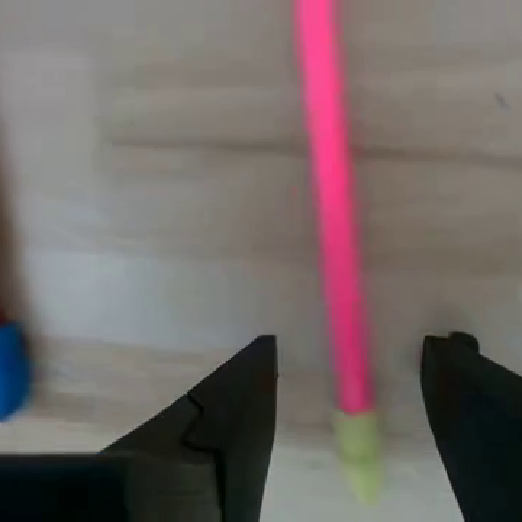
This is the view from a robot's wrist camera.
Measured left/right from the fingertips, the slim pink marker at (326,189) sits 4 mm left.
In the gripper's own frame, the slim pink marker at (326,189)'s up/down displacement from the approach line is 35 mm up.
Ignoring sideways offset, the slim pink marker at (326,189) is ahead of the fingertips along the gripper's pointing direction by 10 mm.
